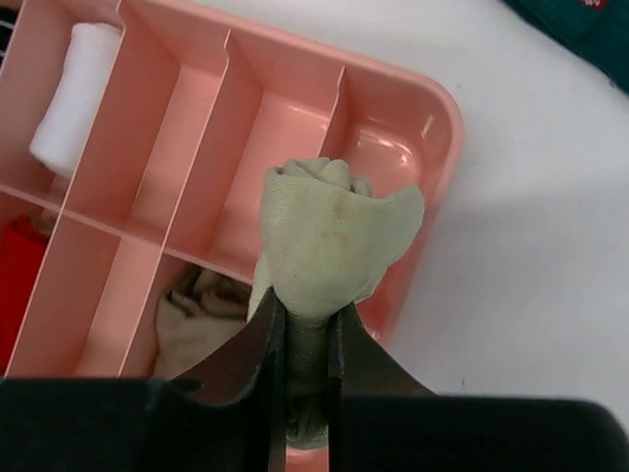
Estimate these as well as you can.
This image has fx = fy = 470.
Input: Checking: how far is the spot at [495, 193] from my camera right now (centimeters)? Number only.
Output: 28.3
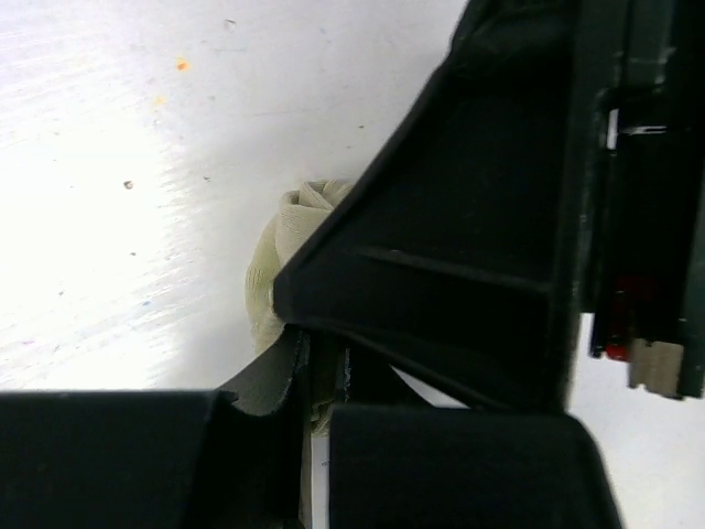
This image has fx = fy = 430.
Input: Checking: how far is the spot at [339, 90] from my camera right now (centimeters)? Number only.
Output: 15.7
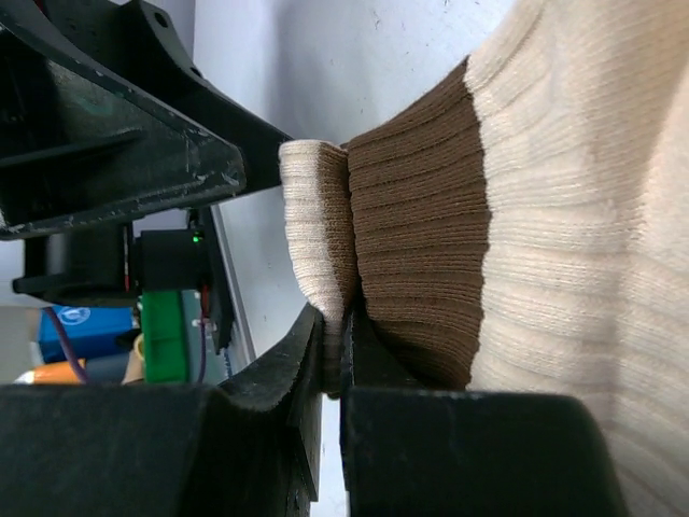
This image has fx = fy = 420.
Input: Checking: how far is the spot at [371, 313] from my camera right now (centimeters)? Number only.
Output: 12.3
